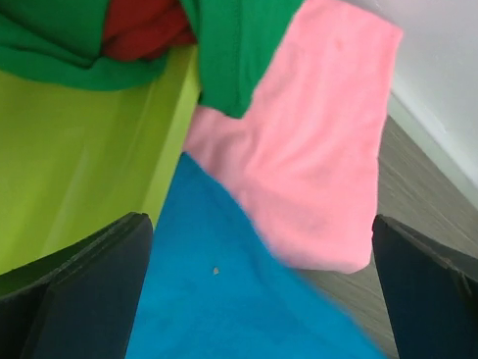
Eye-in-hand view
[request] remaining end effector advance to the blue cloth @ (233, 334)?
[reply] 0.7 cm
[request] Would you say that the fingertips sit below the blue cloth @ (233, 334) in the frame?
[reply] no
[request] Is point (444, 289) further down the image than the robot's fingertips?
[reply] yes
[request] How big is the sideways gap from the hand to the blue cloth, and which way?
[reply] 2.2 cm to the left
